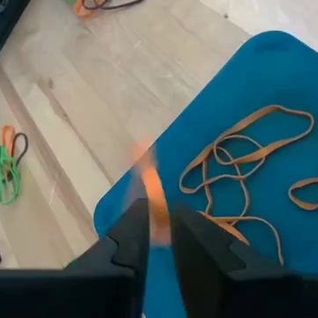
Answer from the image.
* **nearer of point (x=41, y=14) and point (x=201, y=150):** Point (x=201, y=150).
* **farther of point (x=119, y=246) and point (x=32, y=195):** Point (x=32, y=195).
* **range to point (x=213, y=147):** 24.2 cm.
* **straight-line distance point (x=32, y=195) to point (x=273, y=200):** 28.8 cm.
* **line length point (x=224, y=97) to point (x=201, y=150):** 5.1 cm.
* **lens-to-point (x=273, y=200) distance:** 22.2 cm.
* **point (x=224, y=97) z-depth:** 21.3 cm.
